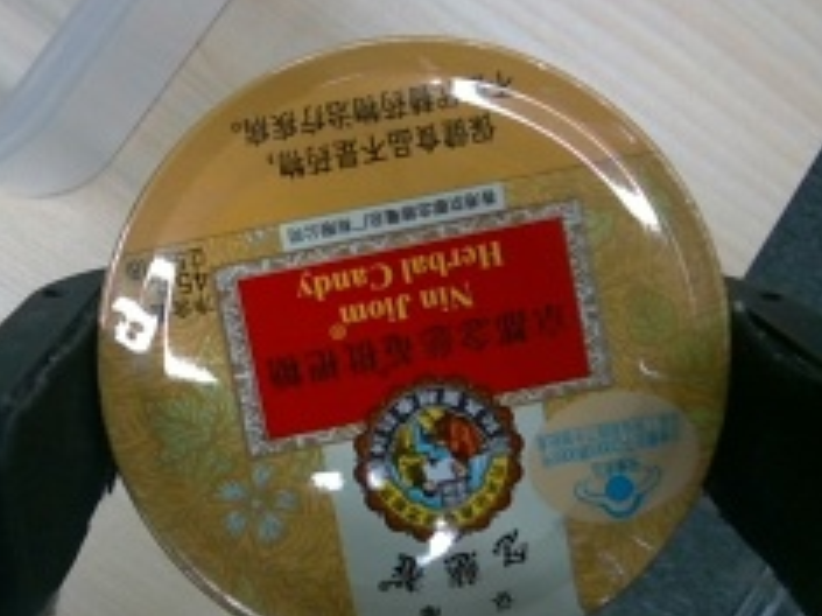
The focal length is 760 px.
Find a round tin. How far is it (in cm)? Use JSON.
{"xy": [414, 313], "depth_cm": 7.0}
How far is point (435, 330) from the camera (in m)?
0.070
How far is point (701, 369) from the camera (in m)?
0.072
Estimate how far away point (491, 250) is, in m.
0.070
